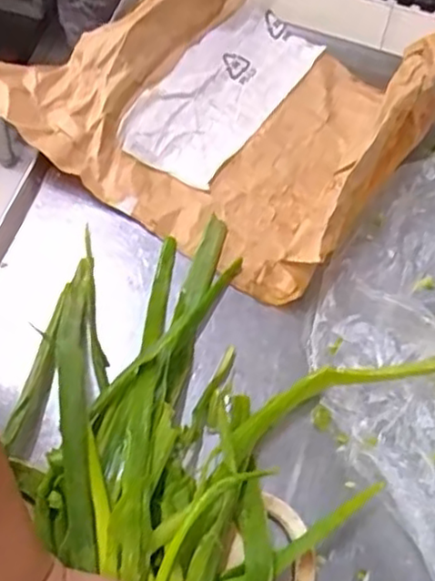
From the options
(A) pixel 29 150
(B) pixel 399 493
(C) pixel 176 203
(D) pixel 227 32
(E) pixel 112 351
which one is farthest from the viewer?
(A) pixel 29 150

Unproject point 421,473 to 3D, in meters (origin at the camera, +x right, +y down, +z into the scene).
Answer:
(0.137, 0.123, 0.460)

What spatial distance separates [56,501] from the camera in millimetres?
423

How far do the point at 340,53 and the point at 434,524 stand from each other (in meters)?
0.453

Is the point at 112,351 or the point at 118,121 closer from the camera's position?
the point at 112,351

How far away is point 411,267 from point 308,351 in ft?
0.332

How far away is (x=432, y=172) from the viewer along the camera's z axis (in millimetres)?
570

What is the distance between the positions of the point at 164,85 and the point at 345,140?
0.563 ft

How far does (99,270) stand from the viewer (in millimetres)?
533

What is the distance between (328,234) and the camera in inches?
20.11

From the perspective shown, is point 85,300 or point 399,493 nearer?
point 399,493

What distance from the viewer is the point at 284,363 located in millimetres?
523

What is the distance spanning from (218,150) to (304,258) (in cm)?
14.9

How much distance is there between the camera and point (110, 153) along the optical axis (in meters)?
0.574

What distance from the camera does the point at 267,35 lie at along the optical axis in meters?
0.668

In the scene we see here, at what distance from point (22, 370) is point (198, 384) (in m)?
0.148

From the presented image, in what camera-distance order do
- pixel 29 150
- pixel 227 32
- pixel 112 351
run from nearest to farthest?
pixel 112 351
pixel 227 32
pixel 29 150

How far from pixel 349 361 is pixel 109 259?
20.4 cm

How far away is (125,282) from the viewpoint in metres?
0.532

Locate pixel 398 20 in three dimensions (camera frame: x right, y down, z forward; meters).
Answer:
(0.495, -0.744, 1.943)

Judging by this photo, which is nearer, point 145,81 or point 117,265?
point 117,265

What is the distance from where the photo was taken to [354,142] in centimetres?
62.4

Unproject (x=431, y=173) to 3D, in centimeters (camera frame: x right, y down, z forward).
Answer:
(17.5, -9.5, 57.2)
